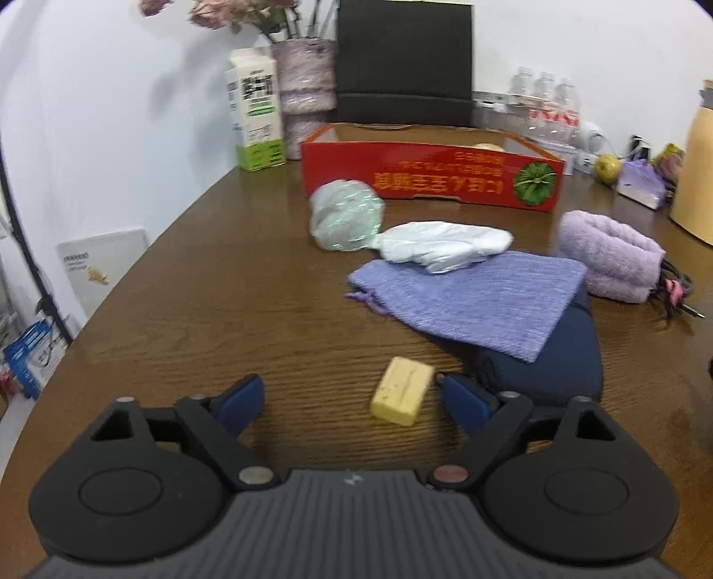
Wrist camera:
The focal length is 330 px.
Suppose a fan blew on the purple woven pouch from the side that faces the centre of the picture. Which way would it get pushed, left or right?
right
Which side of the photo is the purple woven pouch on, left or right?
right
